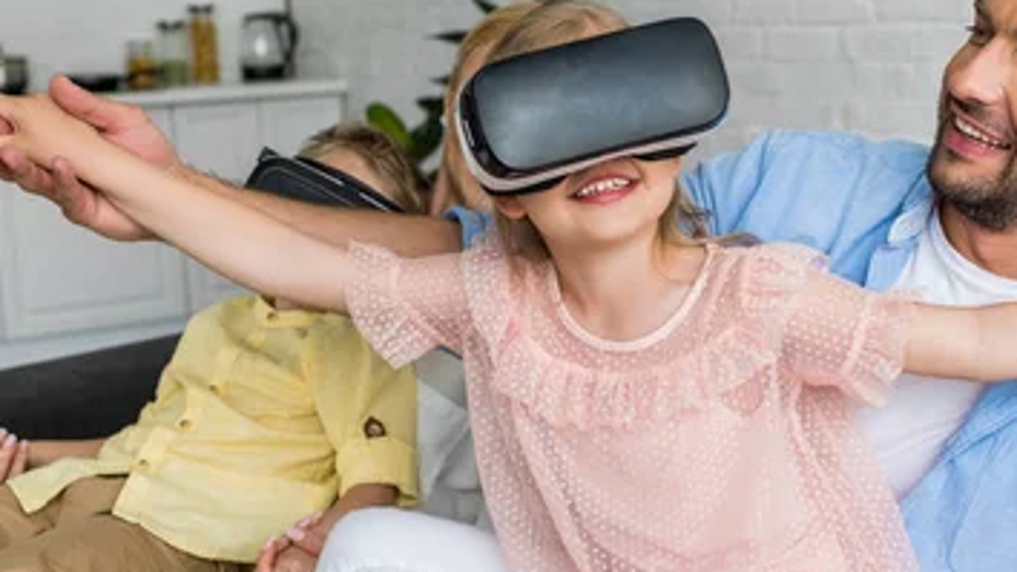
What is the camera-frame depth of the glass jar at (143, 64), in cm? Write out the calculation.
Edges: (143, 38), (143, 90)
Physical size across the line of sight: about 18.4 cm
Size in pixels = 90 - 38 = 52 px
Focal length: about 1740 px
Distance from the camera = focal length * physical size / size in pixels = 1740 * 18.4 / 52 = 615.7 cm
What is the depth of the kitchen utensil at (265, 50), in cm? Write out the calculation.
Edges: (269, 10), (269, 80)
Physical size across the line of sight: about 25.8 cm
Size in pixels = 80 - 10 = 70 px
Distance from the camera = focal length * physical size / size in pixels = 1740 * 25.8 / 70 = 641.3 cm
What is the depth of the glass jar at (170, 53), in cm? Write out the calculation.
Edges: (171, 20), (176, 86)
Physical size across the line of sight: about 24.1 cm
Size in pixels = sqrt((176 - 171)^2 + (86 - 20)^2) = 66 px
Distance from the camera = focal length * physical size / size in pixels = 1740 * 24.1 / 66 = 635.4 cm
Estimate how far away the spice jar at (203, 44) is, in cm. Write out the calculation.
Edges: (200, 4), (207, 85)
Physical size across the line of sight: about 29.4 cm
Size in pixels = sqrt((207 - 200)^2 + (85 - 4)^2) = 81 px
Distance from the camera = focal length * physical size / size in pixels = 1740 * 29.4 / 81 = 631.6 cm
